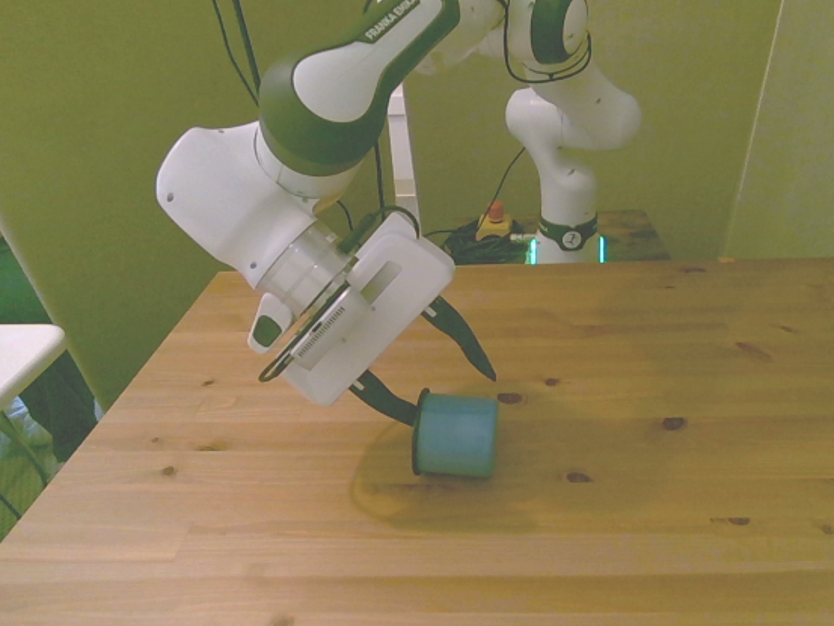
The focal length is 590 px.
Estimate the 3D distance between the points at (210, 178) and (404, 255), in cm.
17.2
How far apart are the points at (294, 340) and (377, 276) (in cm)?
10.0
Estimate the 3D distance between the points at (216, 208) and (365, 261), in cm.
13.0
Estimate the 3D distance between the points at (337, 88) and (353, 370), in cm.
25.6
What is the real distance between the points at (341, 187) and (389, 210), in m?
0.064
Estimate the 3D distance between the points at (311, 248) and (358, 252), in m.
0.043
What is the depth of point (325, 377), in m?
0.574
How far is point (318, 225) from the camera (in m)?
0.535
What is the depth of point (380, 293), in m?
0.538
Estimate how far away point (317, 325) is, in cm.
55.4
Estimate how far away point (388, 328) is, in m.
0.550
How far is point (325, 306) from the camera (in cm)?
53.1
